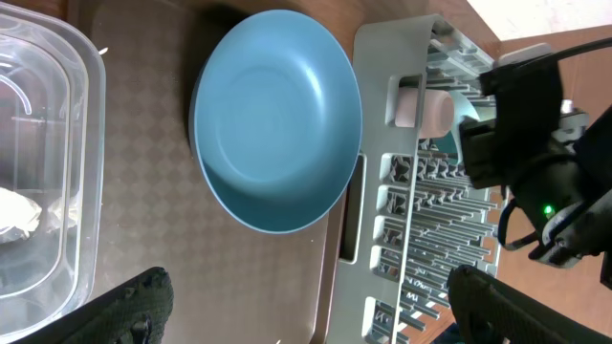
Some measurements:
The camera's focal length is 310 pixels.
whats the distance to the light-blue bowl at pixel [274, 118] from the gripper fingers

Around 25.7 cm.

